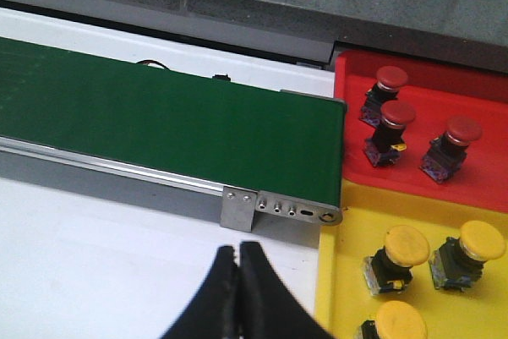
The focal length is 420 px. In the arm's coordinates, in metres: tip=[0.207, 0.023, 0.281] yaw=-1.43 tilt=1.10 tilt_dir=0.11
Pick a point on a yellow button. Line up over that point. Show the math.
Yellow button: at (401, 329)
Spot straight below the gripper: below the picture
Gap right in the picture ~ 0.127 m
Gap up in the picture ~ 0.063 m
Picture right, in the arm's axes = (cos(yaw), sin(yaw)) = (cos(-1.43), sin(-1.43)) = (0.140, -0.990)
Picture up, in the arm's axes = (-sin(yaw), cos(yaw)) = (0.990, 0.140)
Move = gap right * picture right + gap up * picture up = 0.127 * (0.140, -0.990) + 0.063 * (0.990, 0.140) = (0.080, -0.117) m
Target = tip + move = (0.207, 0.023) + (0.080, -0.117) = (0.287, -0.094) m
Distance to move = sqrt(0.080**2 + (-0.117)**2) = 0.142 m
Already lined up (within 0.02 m)? 0.142 >= 0.02, so no
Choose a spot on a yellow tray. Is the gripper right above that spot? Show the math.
Yellow tray: at (467, 322)
Spot straight below the gripper: below the picture
Gap right in the picture ~ 0.225 m
Gap up in the picture ~ 0.099 m
Picture right, in the arm's axes = (cos(yaw), sin(yaw)) = (cos(-1.43), sin(-1.43)) = (0.140, -0.990)
Picture up, in the arm's axes = (-sin(yaw), cos(yaw)) = (0.990, 0.140)
Move = gap right * picture right + gap up * picture up = 0.225 * (0.140, -0.990) + 0.099 * (0.990, 0.140) = (0.130, -0.209) m
Target = tip + move = (0.207, 0.023) + (0.130, -0.209) = (0.337, -0.186) m
Distance to move = sqrt(0.130**2 + (-0.209)**2) = 0.246 m
Lined up (within 0.02 m)? 0.246 >= 0.02, so no
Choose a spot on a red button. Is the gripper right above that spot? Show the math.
Red button: at (398, 112)
Spot straight below the gripper: below the picture
Gap right in the picture ~ 0.186 m
Gap up in the picture ~ 0.297 m
Picture right, in the arm's axes = (cos(yaw), sin(yaw)) = (cos(-1.43), sin(-1.43)) = (0.140, -0.990)
Picture up, in the arm's axes = (-sin(yaw), cos(yaw)) = (0.990, 0.140)
Move = gap right * picture right + gap up * picture up = 0.186 * (0.140, -0.990) + 0.297 * (0.990, 0.140) = (0.320, -0.143) m
Target = tip + move = (0.207, 0.023) + (0.320, -0.143) = (0.527, -0.120) m
Distance to move = sqrt(0.320**2 + (-0.143)**2) = 0.350 m
Lined up (within 0.02 m)? 0.350 >= 0.02, so no
